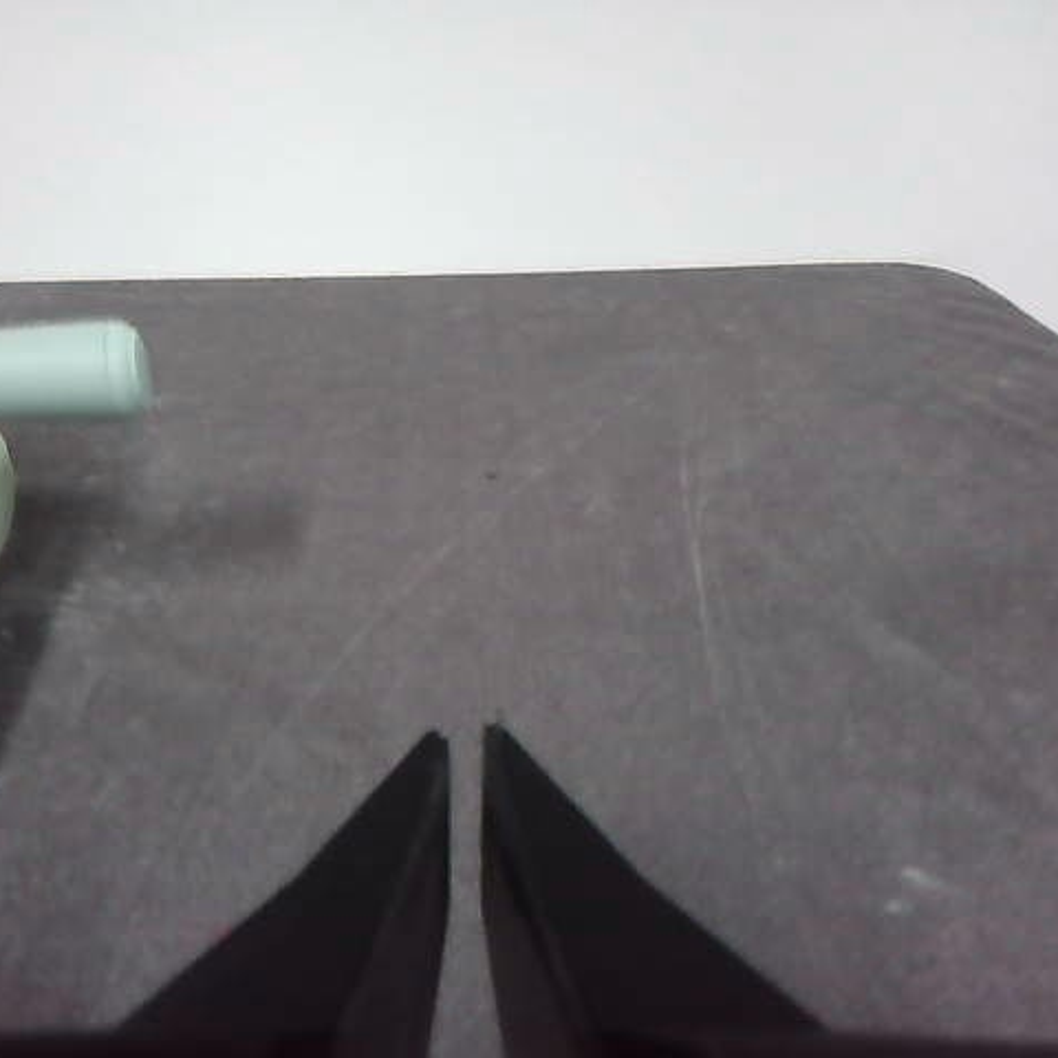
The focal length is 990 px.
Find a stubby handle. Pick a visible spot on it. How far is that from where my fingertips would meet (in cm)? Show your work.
Where the fingertips would meet: pixel (469, 764), depth ≈ 12.3 cm
Stubby handle: pixel (82, 369), depth ≈ 30.2 cm
Forward = object depth - fingertip depth = 30.2 - 12.3 = 17.9 cm
Right of the fingertips ≈ -11.6 cm
Down from the fingertips ≈ -7.7 cm
Straight-line distance = sqrt(forward^2 + right^2 + down^2) = sqrt(17.9^2 + (-11.6)^2 + (-7.7)^2) = 22.7 cm
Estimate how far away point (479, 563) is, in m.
0.414
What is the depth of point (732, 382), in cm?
56.9
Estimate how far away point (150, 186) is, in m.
0.675
